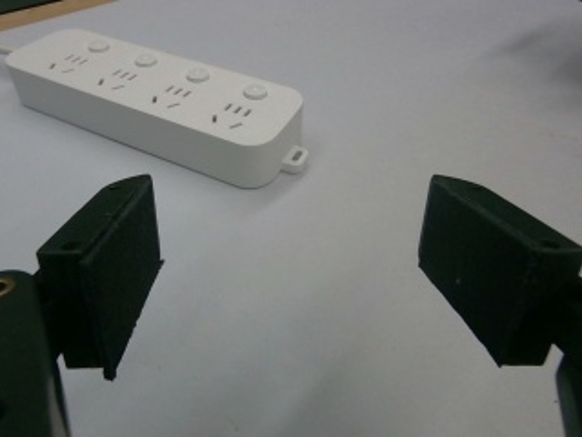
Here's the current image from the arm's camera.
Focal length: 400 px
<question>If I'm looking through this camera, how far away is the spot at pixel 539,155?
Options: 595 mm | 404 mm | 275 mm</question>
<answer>275 mm</answer>
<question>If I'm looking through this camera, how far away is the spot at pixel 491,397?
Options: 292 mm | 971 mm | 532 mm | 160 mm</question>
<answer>160 mm</answer>
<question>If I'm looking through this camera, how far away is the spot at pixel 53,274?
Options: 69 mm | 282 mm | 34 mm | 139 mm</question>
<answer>69 mm</answer>
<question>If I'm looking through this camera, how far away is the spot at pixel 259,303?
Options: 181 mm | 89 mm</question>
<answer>181 mm</answer>
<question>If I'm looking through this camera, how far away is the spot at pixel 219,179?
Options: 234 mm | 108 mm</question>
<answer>234 mm</answer>
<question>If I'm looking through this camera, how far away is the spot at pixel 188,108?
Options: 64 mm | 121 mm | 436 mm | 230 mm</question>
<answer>230 mm</answer>
